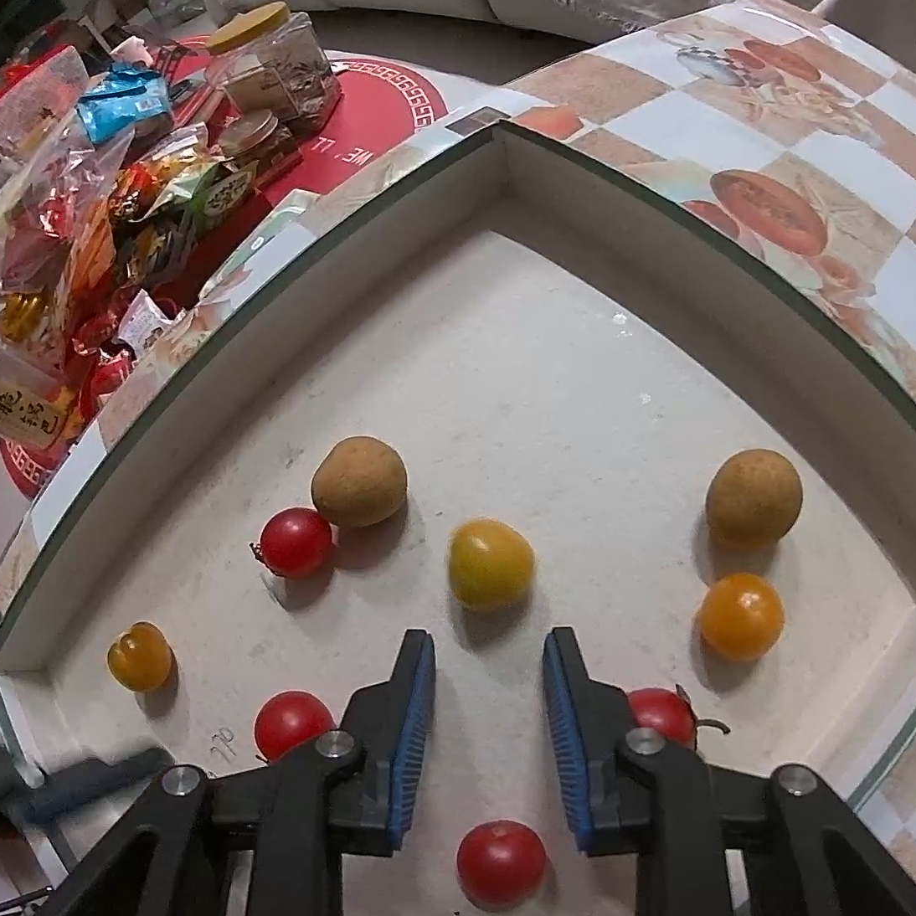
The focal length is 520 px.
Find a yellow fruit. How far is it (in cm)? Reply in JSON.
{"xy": [491, 563], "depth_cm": 11.9}
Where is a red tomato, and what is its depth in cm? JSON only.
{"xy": [500, 858], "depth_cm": 10.1}
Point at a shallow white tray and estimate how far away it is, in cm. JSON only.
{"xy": [561, 347], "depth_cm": 14.8}
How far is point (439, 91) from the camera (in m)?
0.471
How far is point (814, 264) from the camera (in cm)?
14.4
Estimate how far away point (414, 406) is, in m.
0.150
